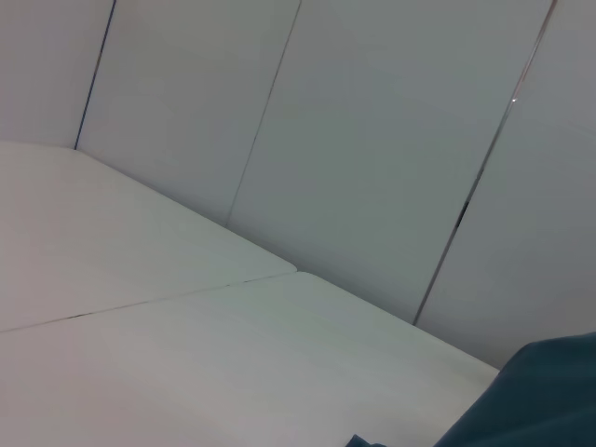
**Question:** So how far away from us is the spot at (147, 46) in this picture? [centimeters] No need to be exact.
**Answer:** About 112 centimeters

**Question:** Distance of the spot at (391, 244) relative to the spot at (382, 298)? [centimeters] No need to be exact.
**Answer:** About 9 centimeters

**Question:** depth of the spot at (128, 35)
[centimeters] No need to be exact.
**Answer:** About 114 centimeters

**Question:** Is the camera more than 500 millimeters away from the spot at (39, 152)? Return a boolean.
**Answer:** True

